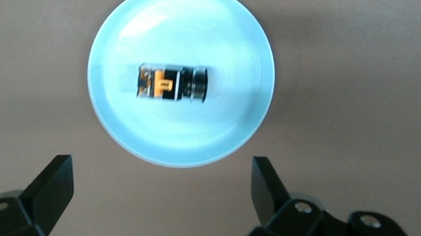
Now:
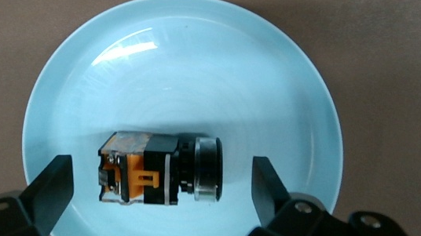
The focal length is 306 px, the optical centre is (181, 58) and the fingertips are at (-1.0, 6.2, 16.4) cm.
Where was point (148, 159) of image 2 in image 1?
[167, 73]
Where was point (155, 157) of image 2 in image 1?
[171, 73]
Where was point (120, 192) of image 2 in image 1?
[149, 92]
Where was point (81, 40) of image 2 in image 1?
[128, 5]
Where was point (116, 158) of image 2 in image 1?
[149, 72]
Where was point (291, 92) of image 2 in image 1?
[250, 47]
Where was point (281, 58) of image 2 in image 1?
[246, 27]
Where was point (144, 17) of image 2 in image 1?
out of view
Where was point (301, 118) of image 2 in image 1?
[254, 62]
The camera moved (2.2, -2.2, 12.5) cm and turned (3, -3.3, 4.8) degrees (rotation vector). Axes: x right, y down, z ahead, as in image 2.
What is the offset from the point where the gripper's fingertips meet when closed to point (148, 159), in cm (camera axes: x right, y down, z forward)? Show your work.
Match in image 1: (167, 73)
Lens distortion: small
With the camera's turn undone = (167, 73) rotated by (-3, 3.3, -4.8) degrees = (187, 89)
Parallax in y = 89 − 159 = -70 px
Pixels from centre = 89 − 58 = 31 px
Depth = (focal length × move down − pixels from centre × move ahead) ÷ parallax = (306 × (-2.2) − 31 × 12.5) ÷ (-70) = (-673.2 − 387.5) ÷ (-70) = -1060.7 ÷ (-70) = 15.2 cm
Right of the camera = (x − centre x) × depth ÷ focal length = (148 − 181) × 15.2 ÷ 306 = -1.6 cm
Down from the camera = (y − centre y) × depth ÷ focal length = (159 − 58) × 15.2 ÷ 306 = 5.0 cm
Offset = (right, down, depth) − fingertips = (-1.6, 5.0, 15.2) − (-1.0, 6.2, 16.4) = (-0.6, -1.2, -1.2) cm
Would closing now pinch that exact spot? maybe
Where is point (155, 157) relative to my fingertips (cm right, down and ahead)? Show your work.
Match in image 1: (171, 73)
Lens distortion: small
With the camera's turn undone = (171, 73) rotated by (-3, 3.3, -4.8) degrees = (191, 89)
Parallax in y = 89 − 157 = -68 px
Pixels from centre = 89 − 58 = 31 px
Depth = (focal length × move down − pixels from centre × move ahead) ÷ parallax = (306 × (-2.2) − 31 × 12.5) ÷ (-68) = (-673.2 − 387.5) ÷ (-68) = -1060.7 ÷ (-68) = 15.6 cm
Right of the camera = (x − centre x) × depth ÷ focal length = (155 − 181) × 15.6 ÷ 306 = -1.3 cm
Down from the camera = (y − centre y) × depth ÷ focal length = (157 − 58) × 15.6 ÷ 306 = 5.0 cm
Offset = (right, down, depth) − fingertips = (-1.3, 5.0, 15.6) − (-1.0, 6.2, 16.4) = (-0.3, -1.2, -0.8) cm
Would closing now pinch that exact spot? maybe
